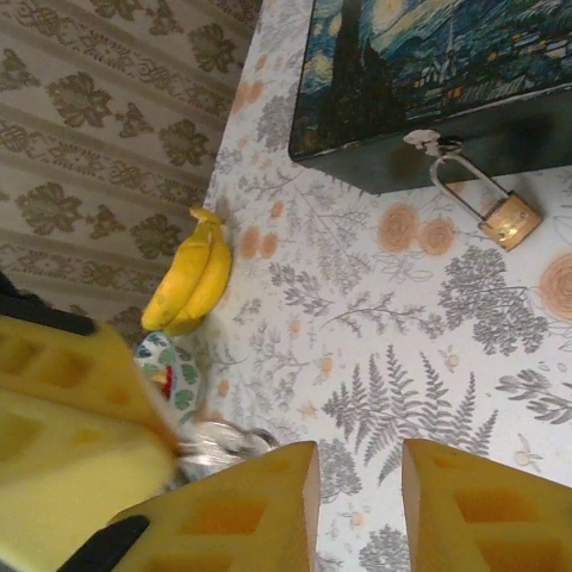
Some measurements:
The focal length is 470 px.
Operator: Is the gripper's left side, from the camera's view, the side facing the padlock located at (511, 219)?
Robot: no
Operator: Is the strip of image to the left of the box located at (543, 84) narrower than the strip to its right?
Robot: no
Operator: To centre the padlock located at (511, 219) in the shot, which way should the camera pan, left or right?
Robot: right
